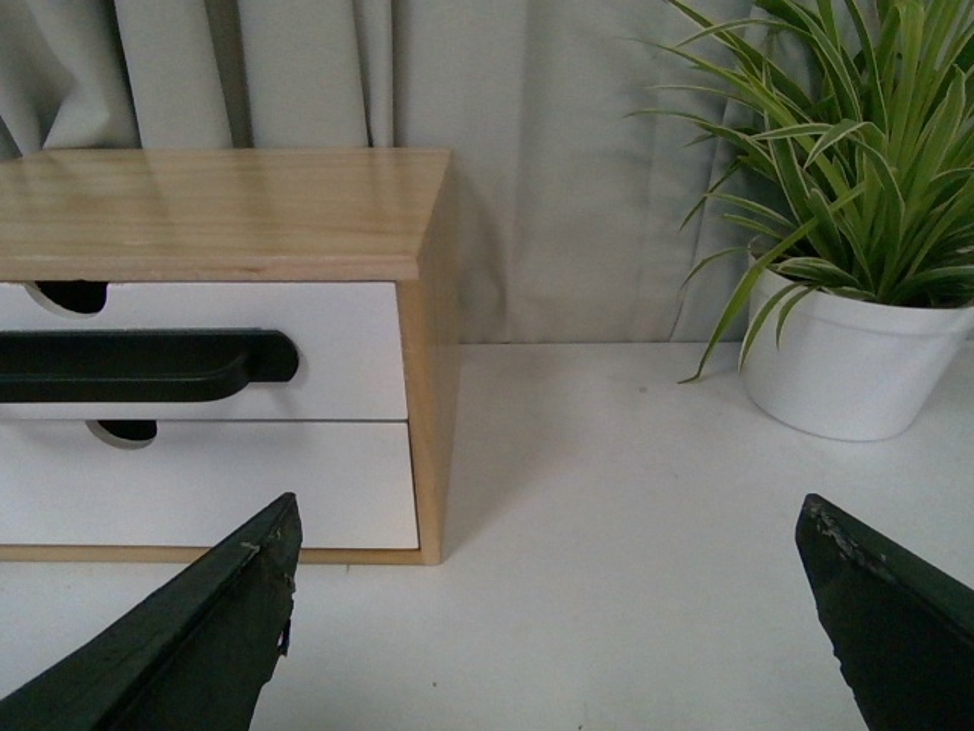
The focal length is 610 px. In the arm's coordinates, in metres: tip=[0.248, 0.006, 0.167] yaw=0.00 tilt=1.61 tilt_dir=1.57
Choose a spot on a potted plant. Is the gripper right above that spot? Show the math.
Potted plant: at (857, 140)
Spot straight below the gripper: below the picture
Error right in the picture ≈ 0.192 m
Error up in the picture ≈ 0.270 m
Picture right, in the arm's axes = (cos(yaw), sin(yaw)) = (cos(0.00), sin(0.00)) = (1.000, 0.000)
Picture up, in the arm's axes = (-sin(yaw), cos(yaw)) = (0.000, 1.000)
Move = error right × picture right + error up × picture up = 0.192 × (1.000, 0.000) + 0.270 × (0.000, 1.000) = (0.192, 0.270) m
Target = tip + move = (0.248, 0.006) + (0.192, 0.270) = (0.440, 0.276) m
Length of the move = √(0.192² + 0.270²) = 0.331 m
Lined up (within 0.02 m)? 0.331 ≥ 0.02, so no
